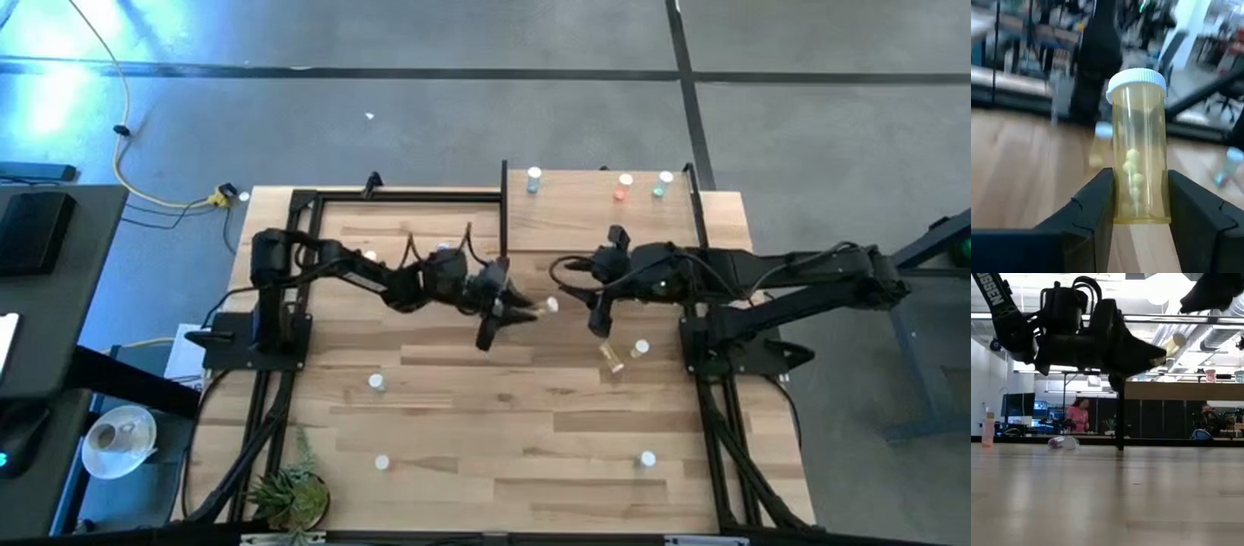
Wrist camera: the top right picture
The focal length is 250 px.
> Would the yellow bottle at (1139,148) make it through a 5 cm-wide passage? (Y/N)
Y
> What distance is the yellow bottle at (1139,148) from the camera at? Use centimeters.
Looks like 10.6 cm.
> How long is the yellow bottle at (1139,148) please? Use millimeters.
I'd guess 71 mm.
